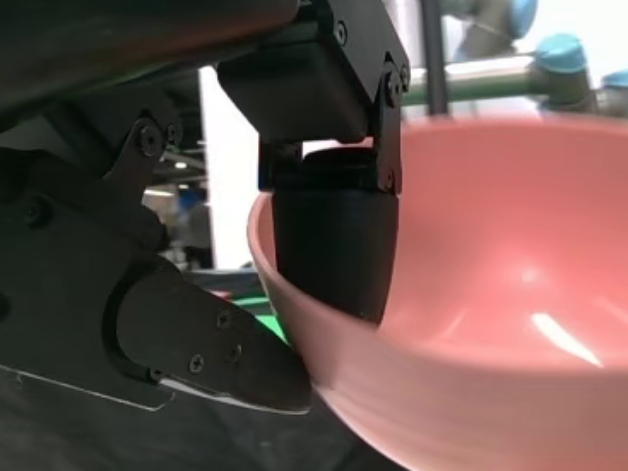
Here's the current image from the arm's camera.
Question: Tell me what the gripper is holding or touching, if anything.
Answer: The gripper is holding the rim of a pink bowl.

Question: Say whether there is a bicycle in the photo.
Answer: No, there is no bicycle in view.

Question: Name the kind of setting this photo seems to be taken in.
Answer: An indoor space

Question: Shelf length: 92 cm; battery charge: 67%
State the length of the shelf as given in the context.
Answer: The shelf is 92 cm long.

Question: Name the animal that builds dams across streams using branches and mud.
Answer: The beaver

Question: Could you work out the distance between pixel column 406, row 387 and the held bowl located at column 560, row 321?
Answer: Close to 9.6 centimeters.

